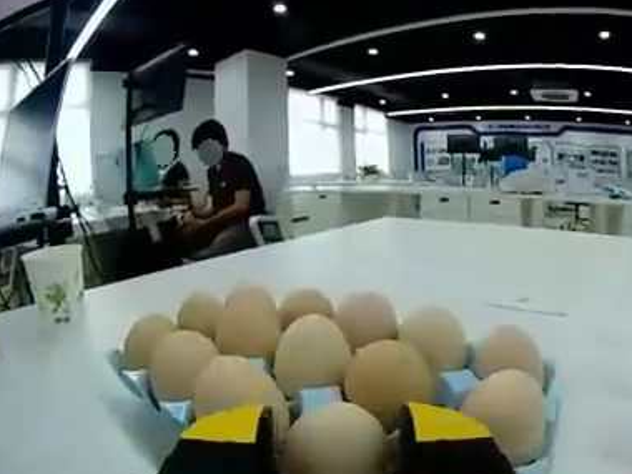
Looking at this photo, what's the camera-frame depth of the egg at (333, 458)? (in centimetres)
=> Roughly 9.4 centimetres.
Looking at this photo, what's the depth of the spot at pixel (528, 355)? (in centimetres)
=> Roughly 14.4 centimetres.
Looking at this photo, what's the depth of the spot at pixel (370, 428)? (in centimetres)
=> Roughly 10.1 centimetres.
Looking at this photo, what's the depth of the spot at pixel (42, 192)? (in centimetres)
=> Roughly 39.6 centimetres.
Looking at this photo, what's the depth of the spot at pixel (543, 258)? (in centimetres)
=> Roughly 49.9 centimetres.
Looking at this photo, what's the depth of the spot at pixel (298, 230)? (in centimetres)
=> Roughly 352.2 centimetres.
